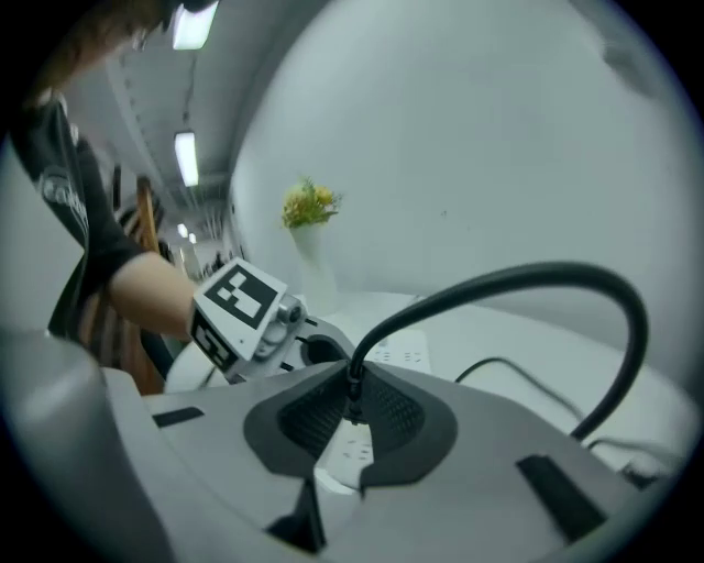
> How far is pixel (x=399, y=287) from me, looking through this camera?
The camera is 51 cm from pixel (x=399, y=287).
> How distant is pixel (x=399, y=287) from pixel (x=334, y=360)?
37 cm or so.
> Which of pixel (x=334, y=360) and pixel (x=400, y=145) is the camera farther from?
Pixel (x=400, y=145), by depth.
> Estimate how far from the lens pixel (x=312, y=228) is.
Around 36 cm.
> How far into the scene is pixel (x=246, y=245), counting from the camera?
206 cm or so.
> What's farther from the viewpoint: pixel (x=235, y=295) or pixel (x=483, y=249)?
Pixel (x=483, y=249), by depth.
